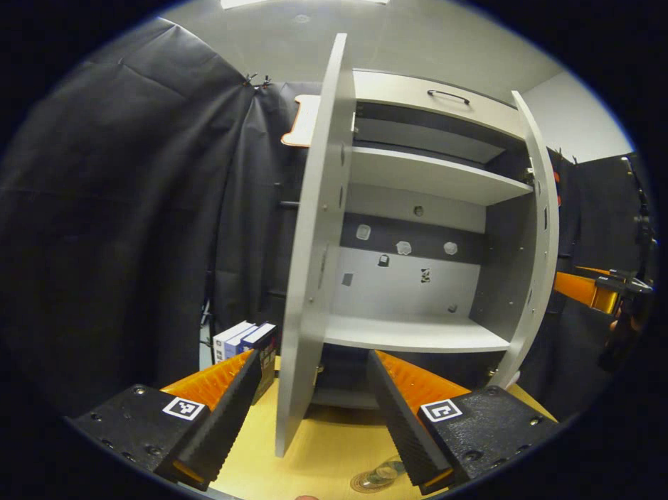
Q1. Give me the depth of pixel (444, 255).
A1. 65.5 cm

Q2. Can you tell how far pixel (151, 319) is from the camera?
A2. 47.8 cm

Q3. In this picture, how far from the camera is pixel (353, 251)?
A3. 68.3 cm

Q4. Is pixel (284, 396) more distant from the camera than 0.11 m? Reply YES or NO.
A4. YES

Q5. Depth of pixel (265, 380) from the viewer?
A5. 54.7 cm

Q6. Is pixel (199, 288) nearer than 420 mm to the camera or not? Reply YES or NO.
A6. NO

